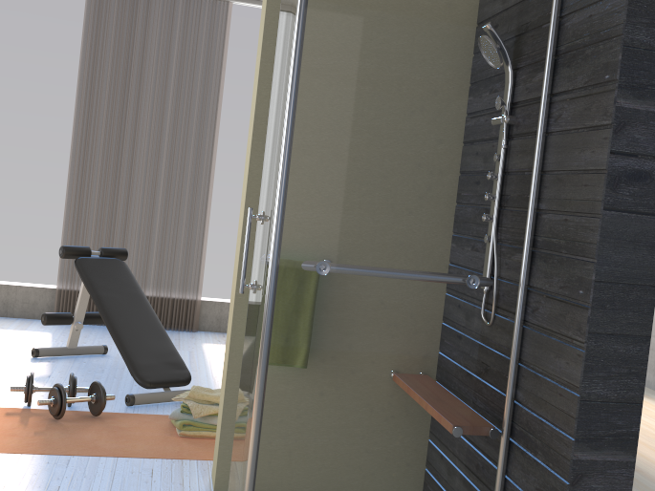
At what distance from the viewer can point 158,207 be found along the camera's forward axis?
6.97 meters

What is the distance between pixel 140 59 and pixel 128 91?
0.88ft

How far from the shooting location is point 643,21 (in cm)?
230

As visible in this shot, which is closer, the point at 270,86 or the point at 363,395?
the point at 363,395

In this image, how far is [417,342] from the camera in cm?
269

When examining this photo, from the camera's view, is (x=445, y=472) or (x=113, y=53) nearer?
(x=445, y=472)

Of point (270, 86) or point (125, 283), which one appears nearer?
point (270, 86)

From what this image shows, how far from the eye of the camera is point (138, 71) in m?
6.86

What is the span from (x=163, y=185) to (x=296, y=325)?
4590mm

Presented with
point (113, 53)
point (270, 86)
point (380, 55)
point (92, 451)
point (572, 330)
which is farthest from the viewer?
point (113, 53)

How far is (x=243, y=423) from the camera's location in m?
2.88

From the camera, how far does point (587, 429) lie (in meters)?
2.36

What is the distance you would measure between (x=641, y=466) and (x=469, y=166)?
100.0 inches

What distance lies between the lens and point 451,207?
8.78 ft

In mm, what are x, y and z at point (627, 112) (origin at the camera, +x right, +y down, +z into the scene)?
(838, -372, 2313)

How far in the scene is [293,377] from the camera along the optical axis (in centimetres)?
263

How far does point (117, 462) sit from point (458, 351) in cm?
175

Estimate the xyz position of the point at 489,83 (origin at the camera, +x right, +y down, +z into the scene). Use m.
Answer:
(0.51, -0.52, 2.67)

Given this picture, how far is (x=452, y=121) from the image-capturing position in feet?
8.72

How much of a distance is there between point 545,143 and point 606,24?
0.47 m

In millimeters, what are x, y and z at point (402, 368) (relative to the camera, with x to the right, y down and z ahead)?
(237, 390, 2689)

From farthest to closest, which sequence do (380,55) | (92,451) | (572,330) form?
(92,451), (380,55), (572,330)

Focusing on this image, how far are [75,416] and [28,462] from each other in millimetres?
737
